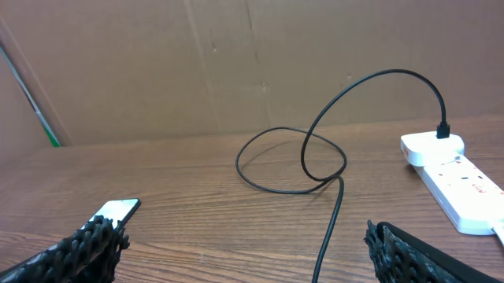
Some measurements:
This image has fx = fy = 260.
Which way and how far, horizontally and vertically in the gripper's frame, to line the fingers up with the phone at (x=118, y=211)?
233 millimetres left, 228 millimetres down

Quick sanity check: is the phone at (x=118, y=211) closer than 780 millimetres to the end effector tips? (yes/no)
yes

